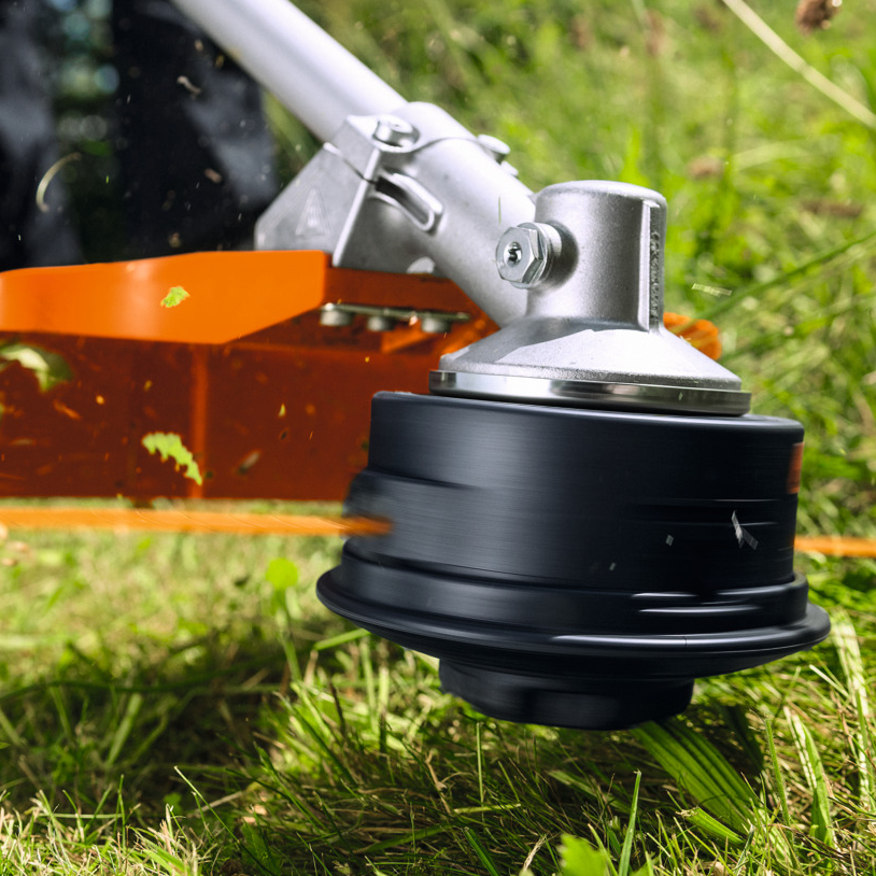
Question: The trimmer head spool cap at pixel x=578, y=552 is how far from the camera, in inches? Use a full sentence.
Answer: The trimmer head spool cap at pixel x=578, y=552 is at a depth of 12.9 in.

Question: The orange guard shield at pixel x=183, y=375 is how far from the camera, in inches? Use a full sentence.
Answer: The orange guard shield at pixel x=183, y=375 is at a depth of 17.4 in.

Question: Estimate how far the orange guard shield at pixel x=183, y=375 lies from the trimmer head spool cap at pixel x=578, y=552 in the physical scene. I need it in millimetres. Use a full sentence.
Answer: The real-world distance between the trimmer head spool cap at pixel x=578, y=552 and the orange guard shield at pixel x=183, y=375 is approximately 169 mm.

